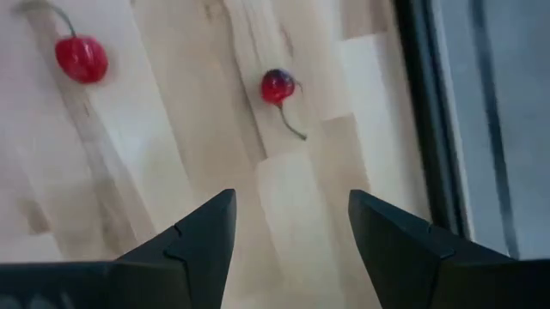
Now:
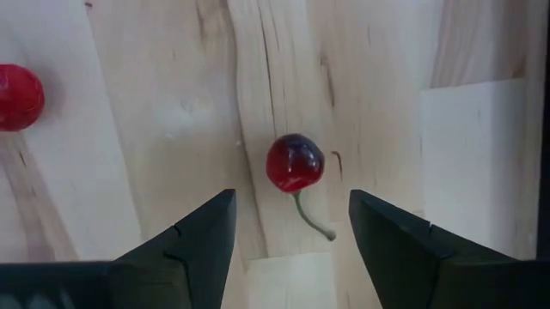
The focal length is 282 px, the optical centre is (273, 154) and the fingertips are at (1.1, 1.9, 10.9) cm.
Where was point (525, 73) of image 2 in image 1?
[387, 28]
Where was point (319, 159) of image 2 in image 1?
[291, 81]
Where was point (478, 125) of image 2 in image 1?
[371, 59]
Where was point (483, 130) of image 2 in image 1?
[375, 61]
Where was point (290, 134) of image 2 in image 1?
[271, 69]
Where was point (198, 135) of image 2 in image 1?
[212, 81]
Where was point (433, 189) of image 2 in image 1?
[355, 97]
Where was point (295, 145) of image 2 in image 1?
[276, 74]
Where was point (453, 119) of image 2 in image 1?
[358, 56]
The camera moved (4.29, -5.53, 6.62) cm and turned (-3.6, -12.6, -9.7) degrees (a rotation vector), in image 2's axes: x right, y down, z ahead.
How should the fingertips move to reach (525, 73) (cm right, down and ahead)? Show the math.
In image 1: (387, 28)
Lens distortion: small
Without the rotation = (387, 28) rotated by (3.6, 12.6, 9.7) degrees = (499, 17)
Shift in y = 17 − 73 = -56 px
Pixels from centre = 17 − 154 = -137 px
Depth = (focal length × move down − pixels from centre × move ahead) / shift = (282 × (-5.53) − (-137) × 6.62) / (-56) = (-1559.46 − (-906.94)) / (-56) = -652.52 / (-56) = 11.7 cm
Right of the camera = (x − centre x) × depth / focal length = (525 − 273) × 11.7 / 282 = 10.5 cm
Down from the camera = (y − centre y) × depth / focal length = (73 − 154) × 11.7 / 282 = -3.4 cm
From the fingertips = (right, down, depth) − fingertips = (10.5, -3.4, 11.7) − (1.1, 1.9, 10.9) = (9.4, -5.3, 0.8) cm
If I closed now, would that point be between the fingertips? no
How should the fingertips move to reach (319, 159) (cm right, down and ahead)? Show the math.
In image 1: (291, 81)
Lens distortion: small
Without the rotation = (291, 81) rotated by (3.6, 12.6, 9.7) degrees = (371, 68)
Shift in y = 68 − 159 = -91 px
Pixels from centre = 68 − 154 = -86 px
Depth = (focal length × move down − pixels from centre × move ahead) / shift = (282 × (-5.53) − (-86) × 6.62) / (-91) = (-1559.46 − (-569.32)) / (-91) = -990.14 / (-91) = 10.9 cm
Right of the camera = (x − centre x) × depth / focal length = (319 − 273) × 10.9 / 282 = 1.8 cm
Down from the camera = (y − centre y) × depth / focal length = (159 − 154) × 10.9 / 282 = 0.2 cm
From the fingertips = (right, down, depth) − fingertips = (1.8, 0.2, 10.9) − (1.1, 1.9, 10.9) = (0.7, -1.7, 0.0) cm
If I closed now, would that point be between the fingertips? maybe
